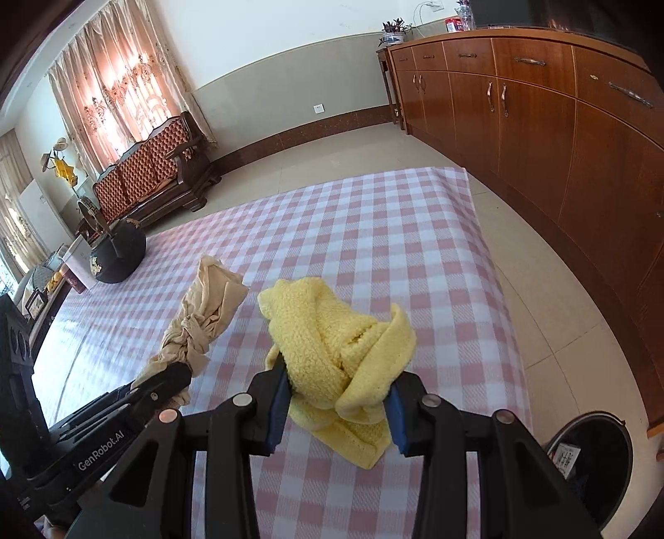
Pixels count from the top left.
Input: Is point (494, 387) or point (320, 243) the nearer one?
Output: Point (494, 387) is nearer the lens.
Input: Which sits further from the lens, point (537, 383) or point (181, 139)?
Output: Point (181, 139), I'd say.
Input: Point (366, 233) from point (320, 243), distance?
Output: About 5cm.
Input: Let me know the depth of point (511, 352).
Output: Roughly 14cm.
